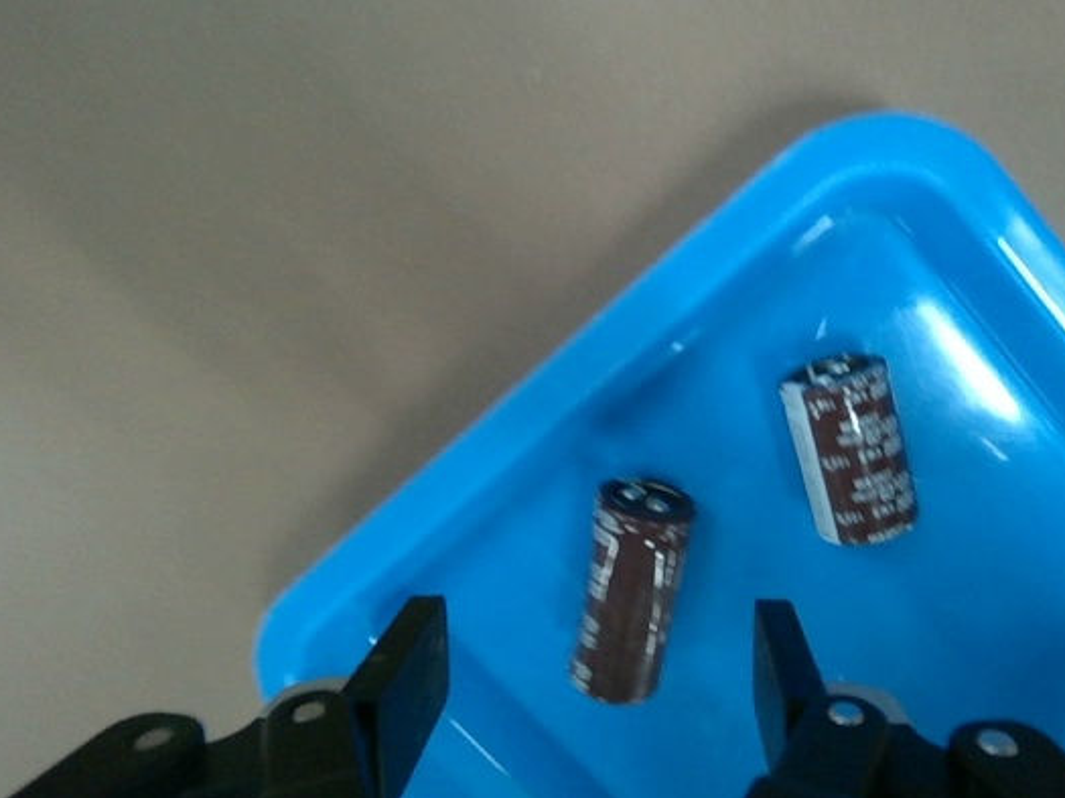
Would you mind estimating how wide the capacitor seen at [633, 589] is?

25 millimeters

Length of the capacitor seen at [633, 589] (longest side)?

66 millimeters

Camera-to-capacitor seen at [633, 589] range?

223 millimeters

